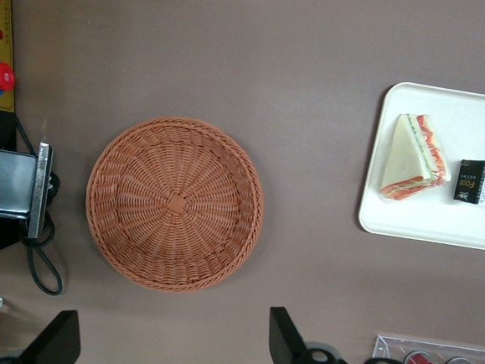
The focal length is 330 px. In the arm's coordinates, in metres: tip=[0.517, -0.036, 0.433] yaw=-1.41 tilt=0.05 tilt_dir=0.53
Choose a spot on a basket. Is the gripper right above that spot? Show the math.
Basket: pixel (175, 200)
Where the gripper would land: (215, 204)
Gap right in the image ≈ -0.070 m
Gap up in the image ≈ 0.008 m
Image right, in the arm's axes = (cos(yaw), sin(yaw)) = (cos(-1.41), sin(-1.41)) = (0.160, -0.987)
Image up, in the arm's axes = (-sin(yaw), cos(yaw)) = (0.987, 0.160)
Move = gap right × image right + gap up × image up = -0.070 × (0.160, -0.987) + 0.008 × (0.987, 0.160) = (-0.003, 0.070) m
Goal = tip + move = (0.517, -0.036) + (-0.003, 0.070) = (0.514, 0.034) m
Distance to move = √((-0.003)² + 0.070²) = 0.070 m
Lined up (within 0.02 m)? 0.070 ≥ 0.02, so no
